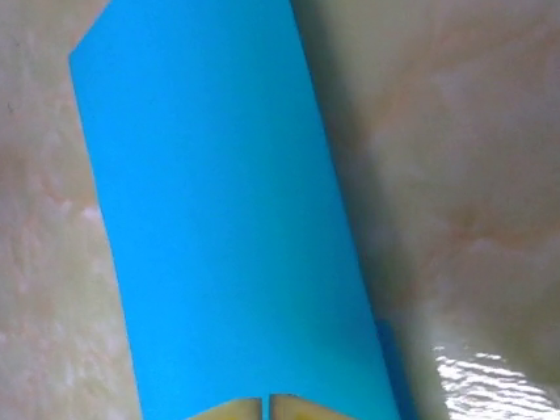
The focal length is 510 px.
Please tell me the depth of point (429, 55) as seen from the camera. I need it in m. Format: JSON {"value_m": 0.097}
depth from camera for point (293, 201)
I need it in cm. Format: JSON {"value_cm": 11.9}
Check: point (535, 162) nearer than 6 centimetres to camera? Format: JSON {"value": false}
